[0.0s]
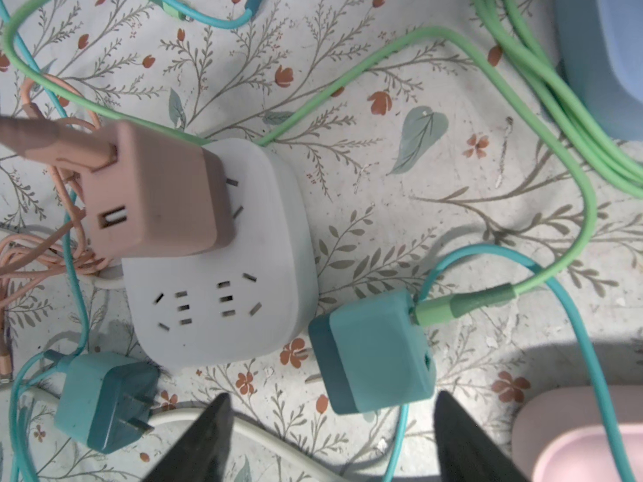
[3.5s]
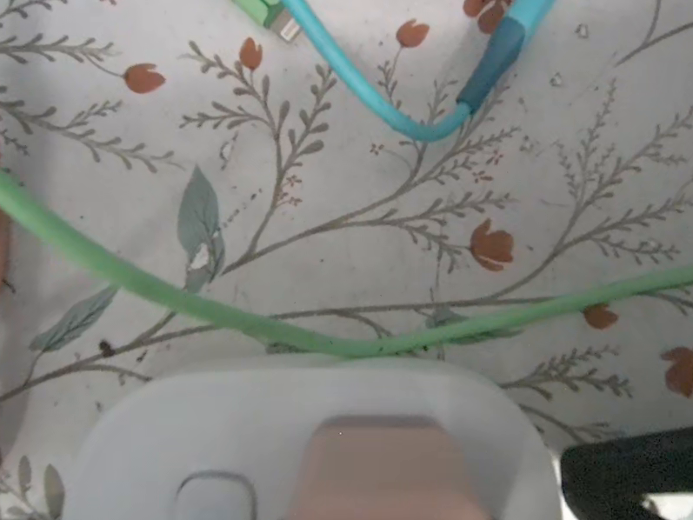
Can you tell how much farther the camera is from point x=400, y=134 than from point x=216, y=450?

3.1 cm

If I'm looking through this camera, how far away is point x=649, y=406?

14.4 cm

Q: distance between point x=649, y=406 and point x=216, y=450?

10.3 cm

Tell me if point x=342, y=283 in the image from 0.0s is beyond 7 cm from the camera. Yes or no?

yes

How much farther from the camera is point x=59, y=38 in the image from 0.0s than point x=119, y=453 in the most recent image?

10.0 cm

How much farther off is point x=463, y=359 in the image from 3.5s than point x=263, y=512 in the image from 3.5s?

3.0 cm

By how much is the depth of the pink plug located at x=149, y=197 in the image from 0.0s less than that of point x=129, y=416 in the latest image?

2.0 cm

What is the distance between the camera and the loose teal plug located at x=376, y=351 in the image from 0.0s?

11.9 cm

